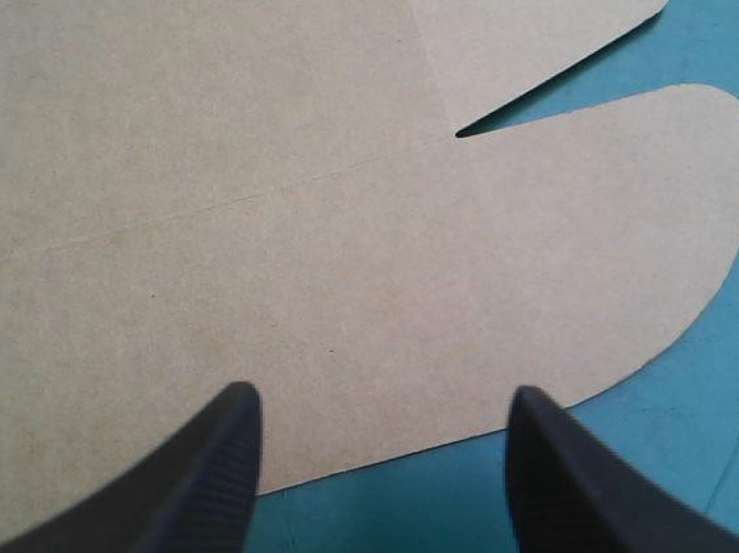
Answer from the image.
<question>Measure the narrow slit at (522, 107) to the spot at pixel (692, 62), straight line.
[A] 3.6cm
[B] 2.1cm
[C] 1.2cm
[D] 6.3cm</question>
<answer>D</answer>
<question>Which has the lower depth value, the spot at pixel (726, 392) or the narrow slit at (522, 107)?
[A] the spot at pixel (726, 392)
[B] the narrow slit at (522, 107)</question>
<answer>A</answer>
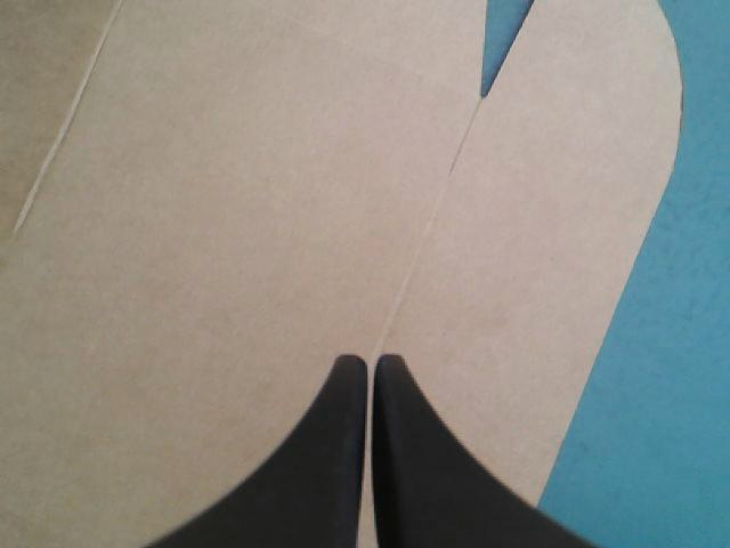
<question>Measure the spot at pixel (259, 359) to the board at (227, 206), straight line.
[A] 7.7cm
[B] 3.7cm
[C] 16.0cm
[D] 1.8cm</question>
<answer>A</answer>
